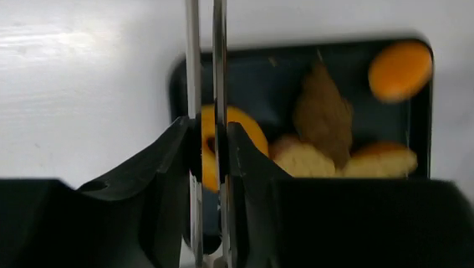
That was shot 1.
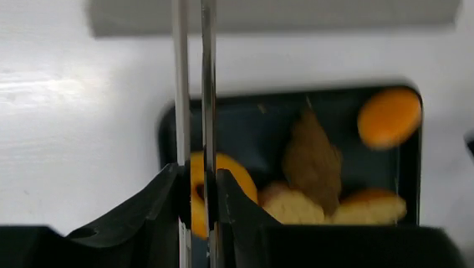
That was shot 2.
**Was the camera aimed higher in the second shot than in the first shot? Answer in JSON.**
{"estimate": "yes"}

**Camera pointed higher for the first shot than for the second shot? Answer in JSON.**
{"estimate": "no"}

